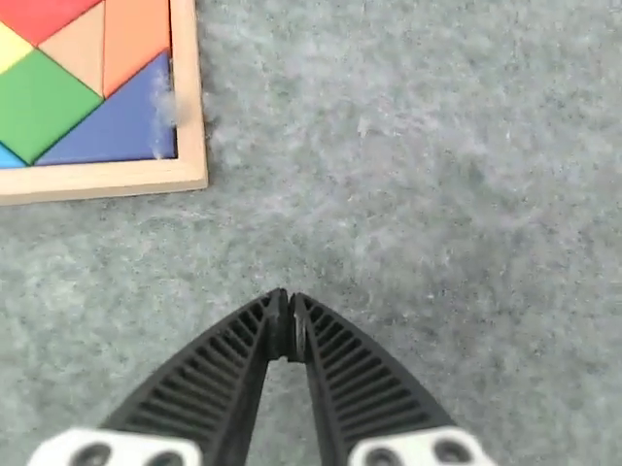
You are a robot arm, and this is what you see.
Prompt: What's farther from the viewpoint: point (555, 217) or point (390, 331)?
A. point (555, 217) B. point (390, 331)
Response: A.

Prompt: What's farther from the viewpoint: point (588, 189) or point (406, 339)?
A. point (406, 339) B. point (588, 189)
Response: B.

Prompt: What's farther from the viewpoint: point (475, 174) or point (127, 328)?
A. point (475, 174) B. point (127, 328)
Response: A.

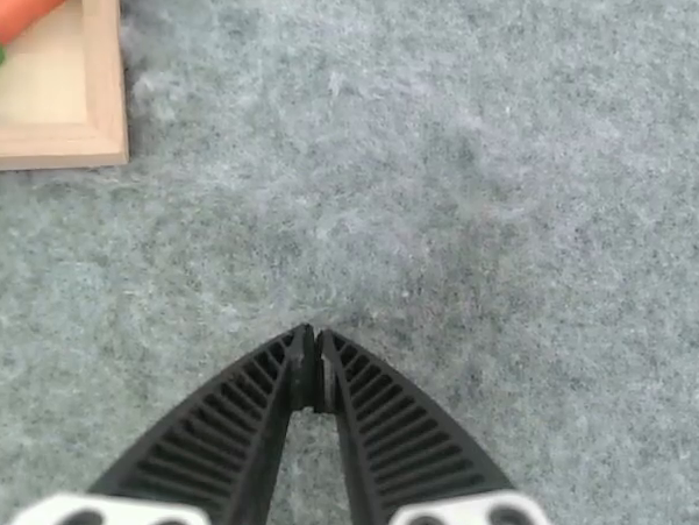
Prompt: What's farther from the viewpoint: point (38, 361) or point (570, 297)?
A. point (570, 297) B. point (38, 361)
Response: A.

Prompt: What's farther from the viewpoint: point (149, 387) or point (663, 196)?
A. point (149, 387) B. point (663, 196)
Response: B.

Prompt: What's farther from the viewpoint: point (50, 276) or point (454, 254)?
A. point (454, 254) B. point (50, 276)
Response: A.

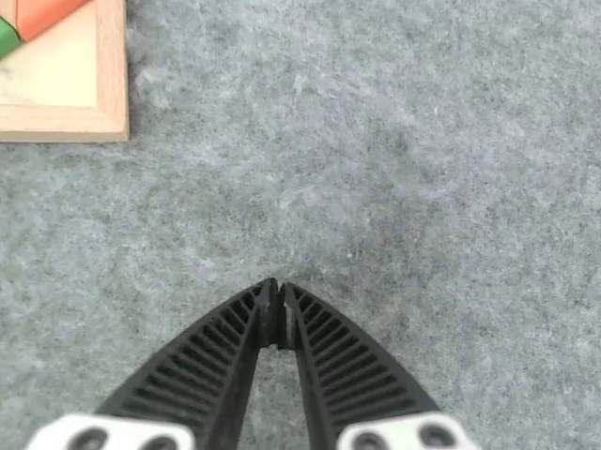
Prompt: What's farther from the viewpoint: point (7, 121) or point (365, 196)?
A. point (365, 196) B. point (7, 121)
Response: A.

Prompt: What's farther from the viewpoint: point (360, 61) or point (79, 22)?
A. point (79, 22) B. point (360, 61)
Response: B.

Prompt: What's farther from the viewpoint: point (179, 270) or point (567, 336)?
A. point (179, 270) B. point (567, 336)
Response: B.

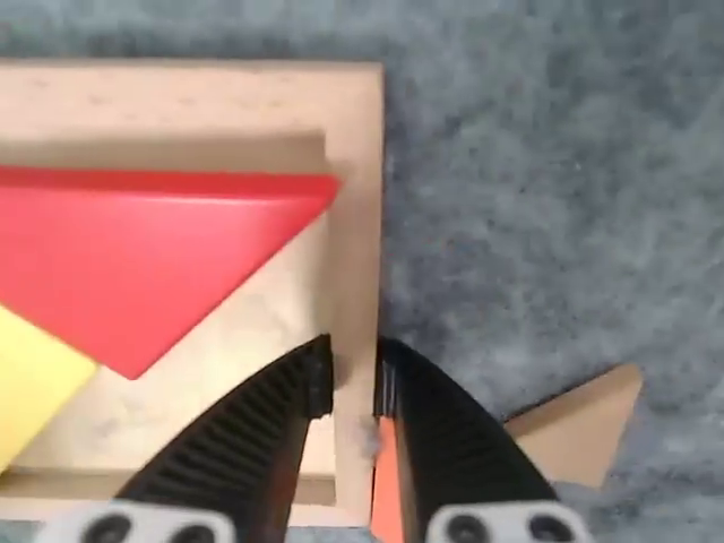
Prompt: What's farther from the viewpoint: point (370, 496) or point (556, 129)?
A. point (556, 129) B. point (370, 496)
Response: B.

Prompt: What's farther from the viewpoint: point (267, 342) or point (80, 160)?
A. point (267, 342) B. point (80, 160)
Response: A.

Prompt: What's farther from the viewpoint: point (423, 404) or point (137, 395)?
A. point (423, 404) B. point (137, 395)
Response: B.

